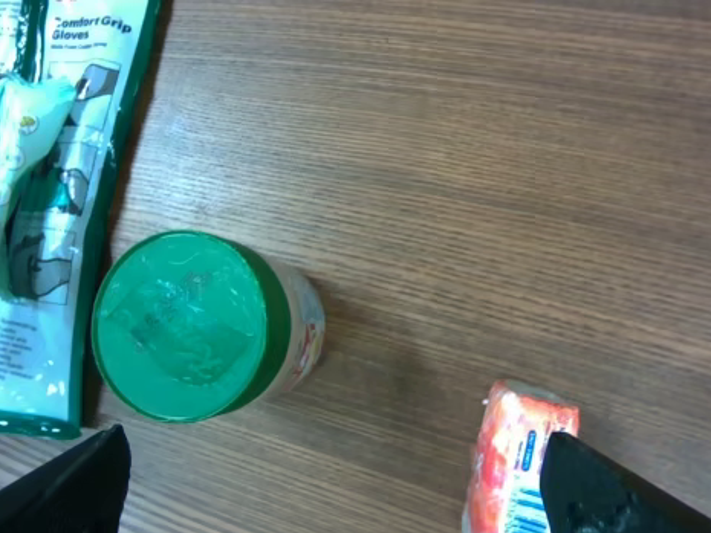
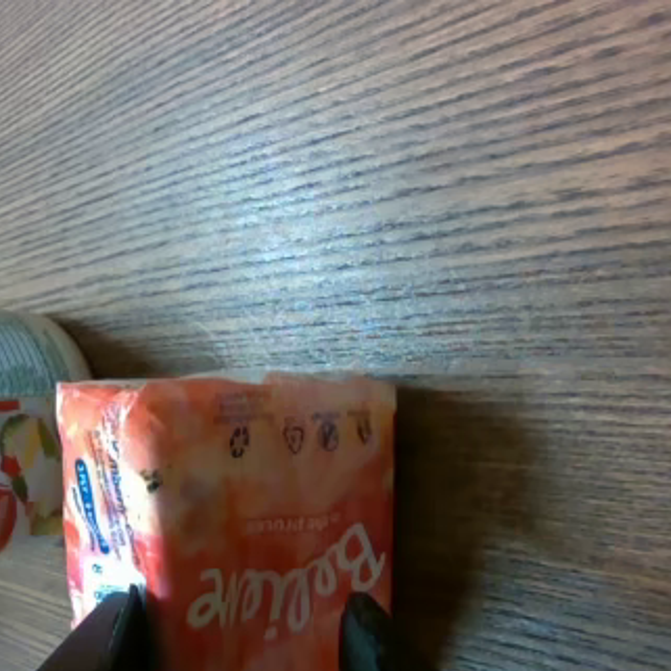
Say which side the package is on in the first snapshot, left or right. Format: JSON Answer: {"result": "right"}
